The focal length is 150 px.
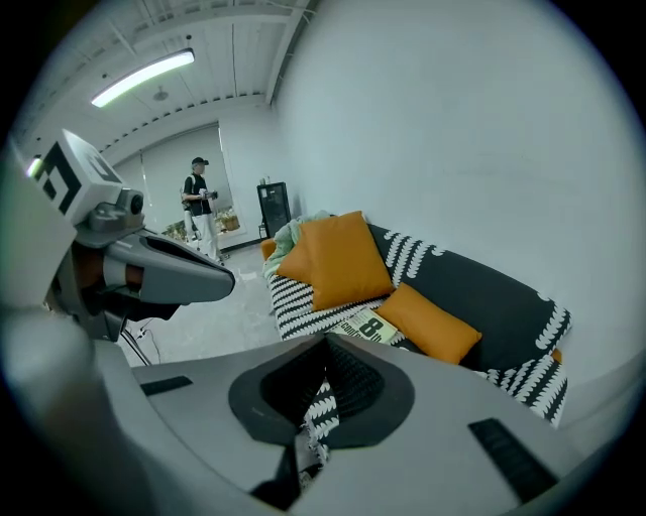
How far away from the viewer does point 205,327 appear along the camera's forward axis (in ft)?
3.60

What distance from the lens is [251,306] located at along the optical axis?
1322 mm

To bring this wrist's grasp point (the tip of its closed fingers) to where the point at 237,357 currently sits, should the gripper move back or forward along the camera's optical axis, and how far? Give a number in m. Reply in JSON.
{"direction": "back", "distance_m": 0.041}

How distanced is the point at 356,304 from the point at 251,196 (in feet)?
9.23

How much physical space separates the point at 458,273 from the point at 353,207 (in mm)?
771

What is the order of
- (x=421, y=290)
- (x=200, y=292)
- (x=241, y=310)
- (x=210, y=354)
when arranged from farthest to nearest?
1. (x=241, y=310)
2. (x=210, y=354)
3. (x=421, y=290)
4. (x=200, y=292)

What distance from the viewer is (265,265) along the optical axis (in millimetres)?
1196

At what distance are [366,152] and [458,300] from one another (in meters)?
0.84

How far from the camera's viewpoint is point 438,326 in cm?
40.2

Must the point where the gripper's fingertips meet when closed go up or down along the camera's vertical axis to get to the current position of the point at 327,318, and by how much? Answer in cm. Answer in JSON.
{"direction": "down", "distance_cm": 21.5}

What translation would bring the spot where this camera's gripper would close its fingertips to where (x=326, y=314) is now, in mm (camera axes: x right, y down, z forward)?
(17, 204, 556)

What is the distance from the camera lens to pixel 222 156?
90.06 inches

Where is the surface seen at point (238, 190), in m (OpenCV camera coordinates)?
(-1.601, -1.260, 2.496)

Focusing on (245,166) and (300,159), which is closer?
(300,159)

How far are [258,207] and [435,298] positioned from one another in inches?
118.36

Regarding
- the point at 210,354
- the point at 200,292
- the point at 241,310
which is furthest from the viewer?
the point at 241,310

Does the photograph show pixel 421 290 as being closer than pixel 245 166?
Yes

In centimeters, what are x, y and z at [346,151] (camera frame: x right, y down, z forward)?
(15.2, -72.2, 90.1)

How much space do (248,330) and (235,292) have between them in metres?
0.66

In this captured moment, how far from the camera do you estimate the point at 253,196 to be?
2.61 meters

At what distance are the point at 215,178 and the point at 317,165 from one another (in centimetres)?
239.4

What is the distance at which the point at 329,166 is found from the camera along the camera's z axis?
116.9cm

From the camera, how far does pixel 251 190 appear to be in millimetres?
2568

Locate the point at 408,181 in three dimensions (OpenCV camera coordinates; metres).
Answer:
(0.371, -0.338, 0.582)

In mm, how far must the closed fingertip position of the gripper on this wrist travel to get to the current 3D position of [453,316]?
563

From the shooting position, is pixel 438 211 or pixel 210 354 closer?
pixel 438 211

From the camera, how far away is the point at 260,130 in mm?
2220
